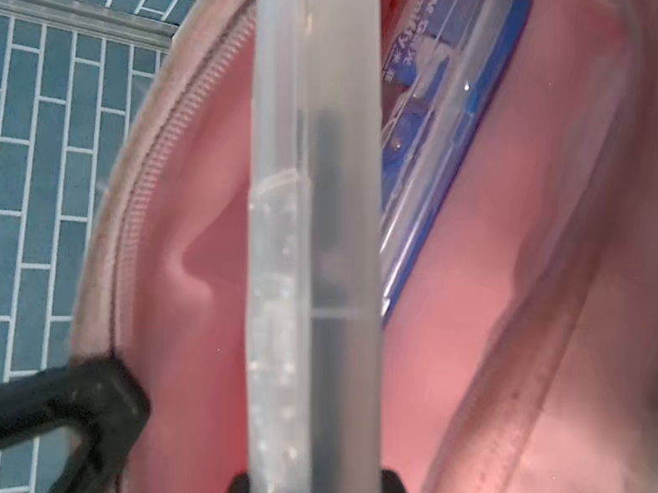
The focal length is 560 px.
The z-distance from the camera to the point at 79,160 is 77.6 cm.
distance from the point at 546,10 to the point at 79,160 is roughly 75.6 cm
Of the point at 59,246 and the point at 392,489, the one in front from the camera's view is the point at 392,489.
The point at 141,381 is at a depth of 13.2 cm.
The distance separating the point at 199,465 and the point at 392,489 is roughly 6.8 cm.
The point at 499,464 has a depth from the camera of 13.9 cm.
